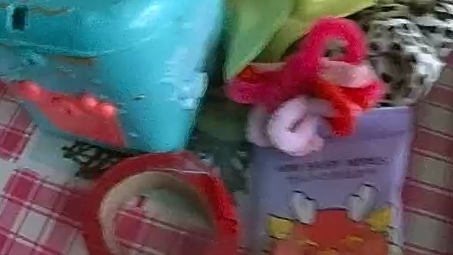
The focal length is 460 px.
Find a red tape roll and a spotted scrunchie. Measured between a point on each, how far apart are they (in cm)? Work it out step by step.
Red tape roll: pixel (178, 171), depth ≈ 16.3 cm
Spotted scrunchie: pixel (412, 28), depth ≈ 16.1 cm
Offset across the image ≈ 10.6 cm
Depth offset = 16.3 − 16.1 = 0.2 cm
Distance = √(offset across the image² + depth offset²) = √(10.6² + 0.2²) = 10.6 cm
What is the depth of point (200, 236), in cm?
16.7
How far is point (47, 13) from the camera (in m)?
0.116
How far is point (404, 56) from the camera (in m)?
0.156
